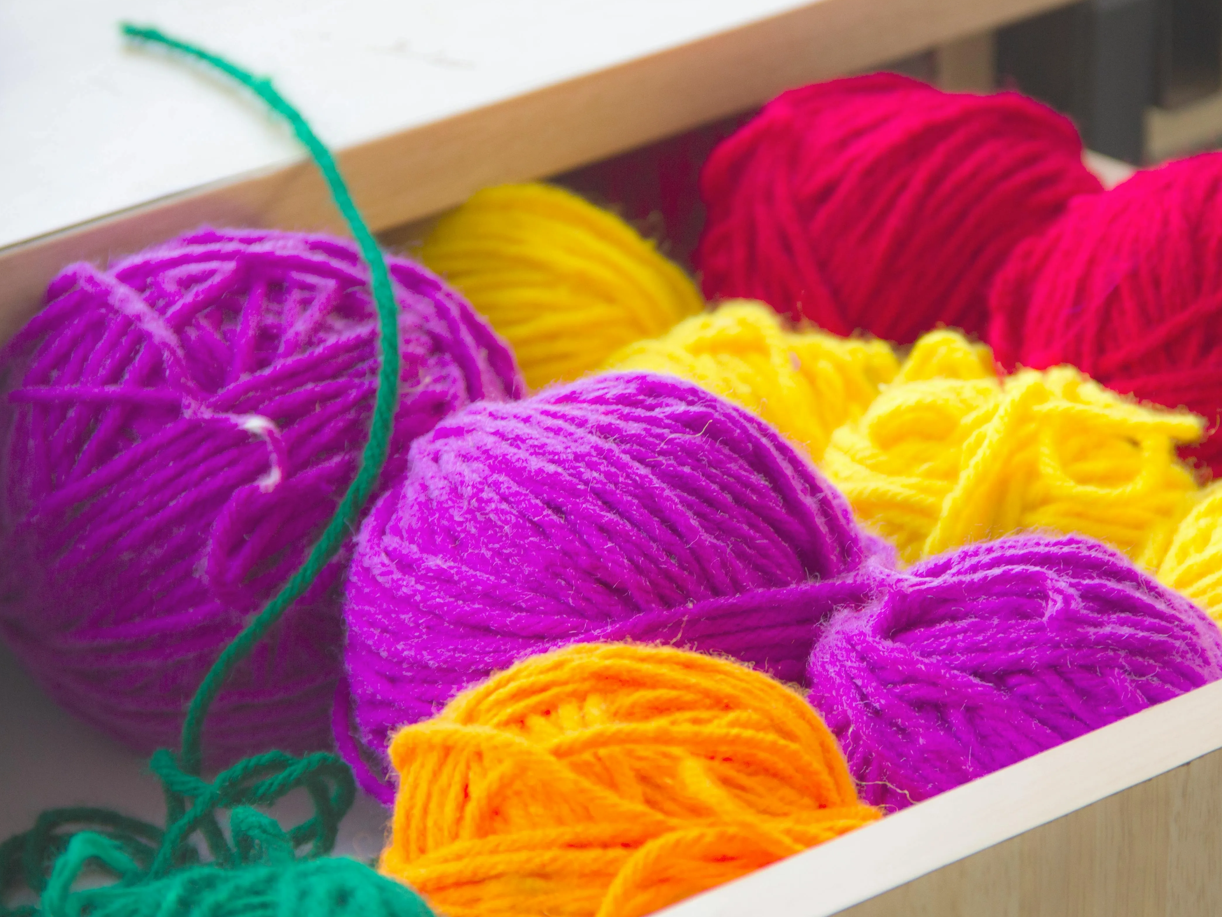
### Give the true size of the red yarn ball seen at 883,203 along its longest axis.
around 8.5 centimeters

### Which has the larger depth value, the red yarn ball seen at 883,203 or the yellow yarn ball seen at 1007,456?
The red yarn ball lies farther out.

